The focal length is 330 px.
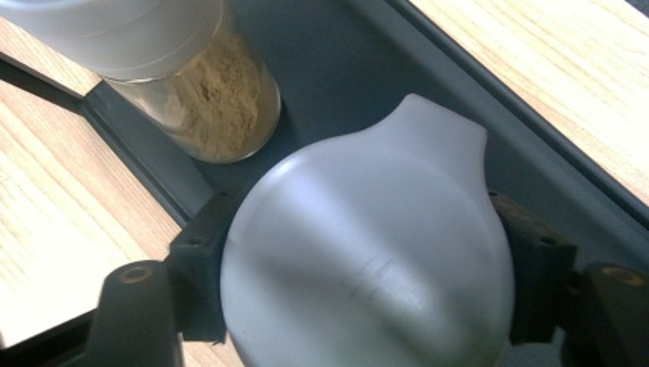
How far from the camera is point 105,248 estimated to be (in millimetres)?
255

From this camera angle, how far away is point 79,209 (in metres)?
0.260

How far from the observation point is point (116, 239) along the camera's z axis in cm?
25.5

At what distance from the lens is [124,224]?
256mm

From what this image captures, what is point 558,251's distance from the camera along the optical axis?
74mm

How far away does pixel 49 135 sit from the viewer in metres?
0.267
